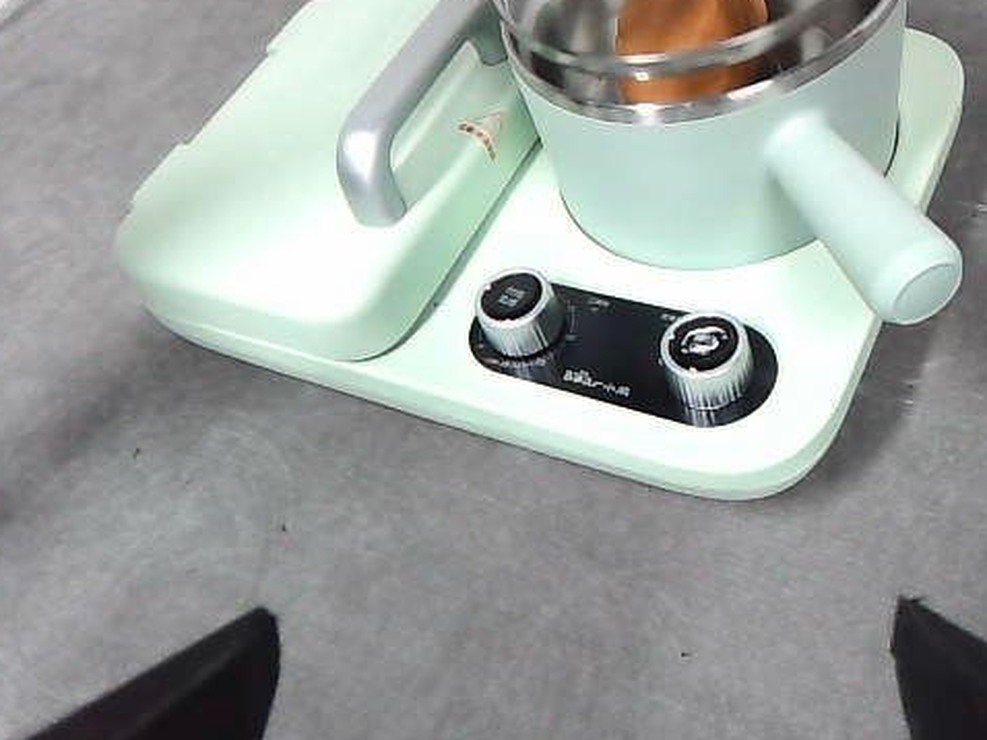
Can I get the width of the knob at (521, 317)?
1.3 inches
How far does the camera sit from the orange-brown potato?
14.1 inches
